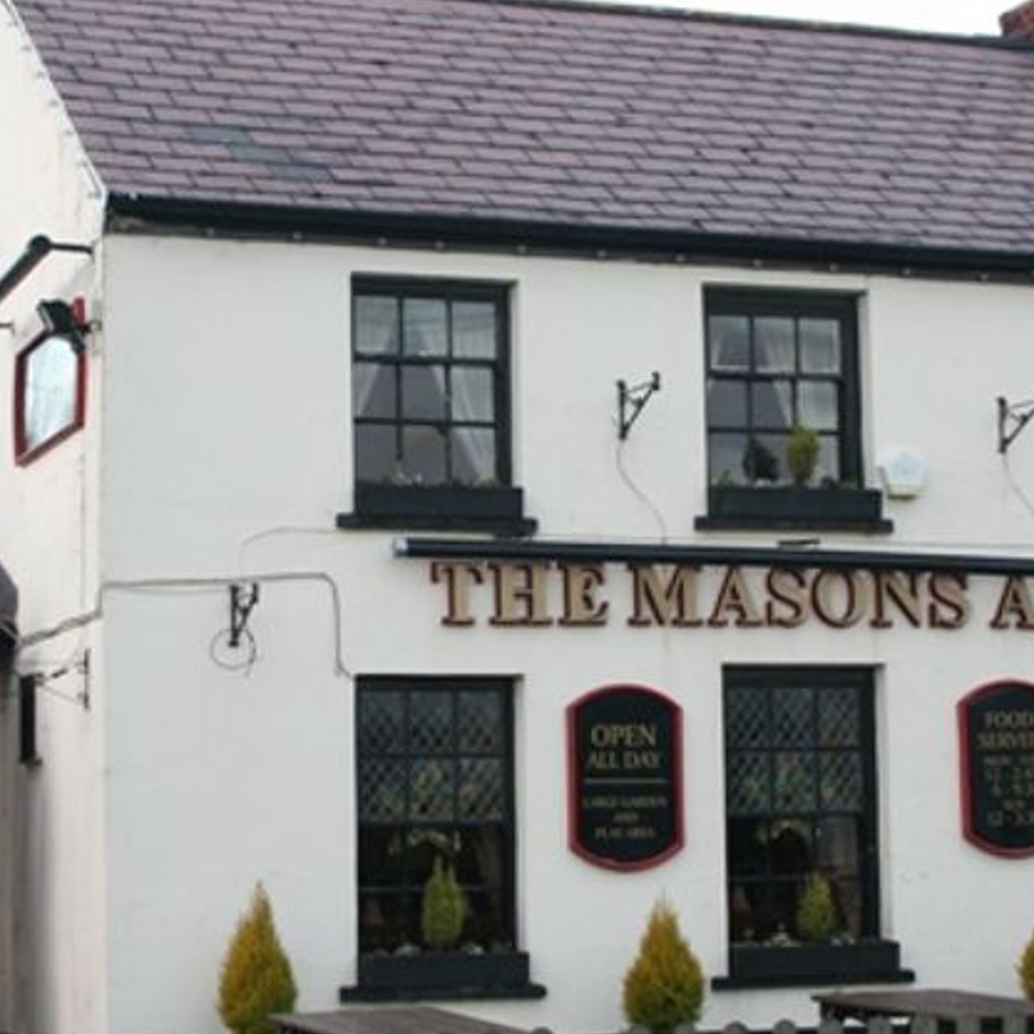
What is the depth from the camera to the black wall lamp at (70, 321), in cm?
1516.4
